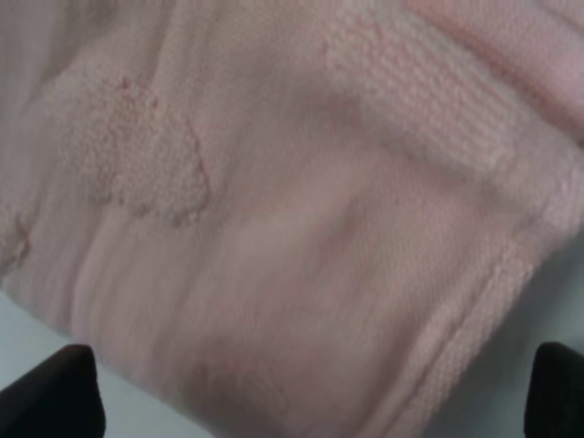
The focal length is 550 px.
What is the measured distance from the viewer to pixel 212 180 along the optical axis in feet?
0.434

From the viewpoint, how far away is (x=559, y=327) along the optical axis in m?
0.125

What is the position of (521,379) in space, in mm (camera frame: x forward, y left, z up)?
(132, -53, -37)

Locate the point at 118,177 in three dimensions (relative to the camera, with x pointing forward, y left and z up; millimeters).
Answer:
(139, 44, 11)

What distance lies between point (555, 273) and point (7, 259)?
0.142 metres

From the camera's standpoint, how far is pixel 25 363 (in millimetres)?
179

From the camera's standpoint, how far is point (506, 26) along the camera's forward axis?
0.345 feet

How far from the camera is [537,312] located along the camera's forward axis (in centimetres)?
12.6

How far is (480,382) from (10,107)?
5.36 inches

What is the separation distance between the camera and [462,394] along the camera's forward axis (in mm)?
138

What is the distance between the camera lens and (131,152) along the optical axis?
13.5 centimetres

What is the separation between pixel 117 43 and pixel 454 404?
0.119 m

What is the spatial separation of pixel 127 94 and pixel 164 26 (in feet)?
0.060

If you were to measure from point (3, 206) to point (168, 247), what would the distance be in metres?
0.050

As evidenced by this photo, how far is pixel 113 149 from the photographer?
136 millimetres

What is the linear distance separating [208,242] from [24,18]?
0.225 ft

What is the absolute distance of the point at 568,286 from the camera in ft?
0.400

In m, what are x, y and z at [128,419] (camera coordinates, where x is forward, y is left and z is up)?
(0.170, 0.051, -0.060)
